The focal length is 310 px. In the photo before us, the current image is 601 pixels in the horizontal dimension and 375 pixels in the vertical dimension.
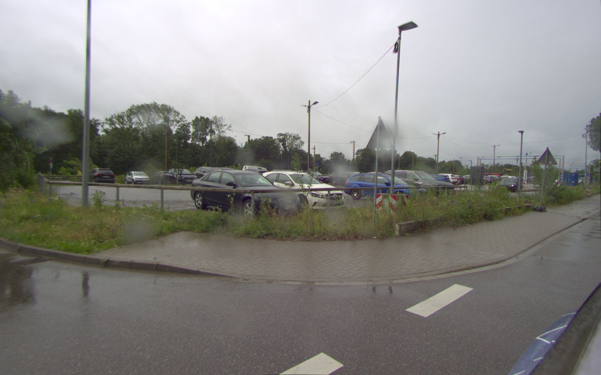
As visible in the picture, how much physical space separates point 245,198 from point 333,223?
310 cm

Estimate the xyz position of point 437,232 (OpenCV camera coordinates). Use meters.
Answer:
(3.64, 1.22, 8.00)

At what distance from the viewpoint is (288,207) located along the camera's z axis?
26.7ft

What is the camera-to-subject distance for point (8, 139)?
14030 millimetres

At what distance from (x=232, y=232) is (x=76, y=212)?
4900 millimetres

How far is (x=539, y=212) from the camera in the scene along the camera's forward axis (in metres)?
14.1

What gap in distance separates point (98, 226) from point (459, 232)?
8.93 m

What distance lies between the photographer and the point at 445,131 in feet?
167

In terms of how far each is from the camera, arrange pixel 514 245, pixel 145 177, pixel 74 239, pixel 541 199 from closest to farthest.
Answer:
1. pixel 74 239
2. pixel 514 245
3. pixel 541 199
4. pixel 145 177

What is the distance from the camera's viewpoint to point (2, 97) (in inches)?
537

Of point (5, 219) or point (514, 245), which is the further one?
point (5, 219)

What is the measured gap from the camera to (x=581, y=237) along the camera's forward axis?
8.00 meters

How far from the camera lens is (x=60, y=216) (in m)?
7.39

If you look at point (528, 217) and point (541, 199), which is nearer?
point (528, 217)

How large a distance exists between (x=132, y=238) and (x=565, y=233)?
11299 mm

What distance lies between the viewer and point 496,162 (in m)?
71.7

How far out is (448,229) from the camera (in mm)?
8491

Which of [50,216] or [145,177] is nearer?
[50,216]

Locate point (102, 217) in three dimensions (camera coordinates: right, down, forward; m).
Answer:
(-4.50, 0.76, 7.21)

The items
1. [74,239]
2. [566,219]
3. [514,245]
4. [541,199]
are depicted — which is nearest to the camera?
[74,239]

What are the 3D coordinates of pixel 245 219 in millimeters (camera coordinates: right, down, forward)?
(-1299, 868, 7904)

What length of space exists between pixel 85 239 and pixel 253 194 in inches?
151

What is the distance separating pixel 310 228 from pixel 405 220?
9.18ft
